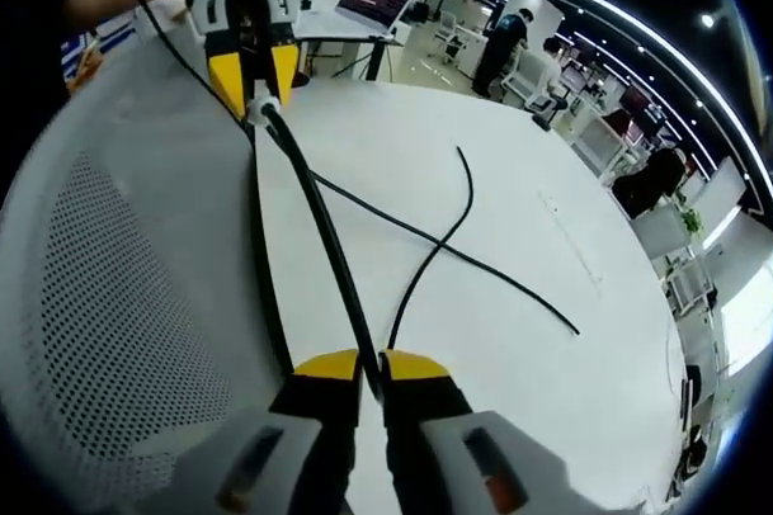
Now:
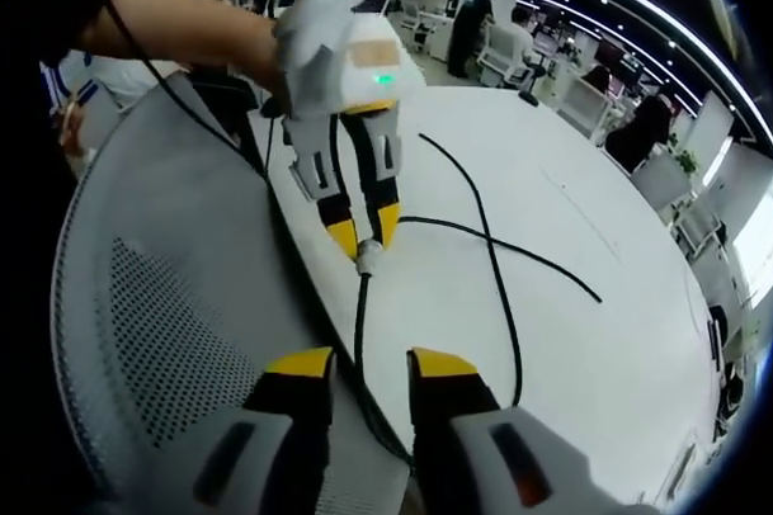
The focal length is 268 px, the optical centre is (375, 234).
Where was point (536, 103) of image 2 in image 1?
[547, 128]
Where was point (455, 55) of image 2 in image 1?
[481, 73]
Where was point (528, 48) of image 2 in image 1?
[554, 79]
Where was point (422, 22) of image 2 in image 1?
[456, 35]
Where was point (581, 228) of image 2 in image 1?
[567, 257]
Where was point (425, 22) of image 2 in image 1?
[460, 36]
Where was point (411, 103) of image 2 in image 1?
[414, 101]
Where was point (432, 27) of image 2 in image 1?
[465, 42]
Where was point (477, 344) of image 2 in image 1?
[422, 349]
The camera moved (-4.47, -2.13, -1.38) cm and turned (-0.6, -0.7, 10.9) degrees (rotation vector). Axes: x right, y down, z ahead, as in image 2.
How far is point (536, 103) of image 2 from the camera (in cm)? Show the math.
Match in image 1: (547, 128)
Lens distortion: too large to triangulate
Depth ≈ 87.9 cm
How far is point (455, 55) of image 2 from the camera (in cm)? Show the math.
Match in image 1: (481, 73)
Lens distortion: too large to triangulate
Depth ≈ 308.5 cm
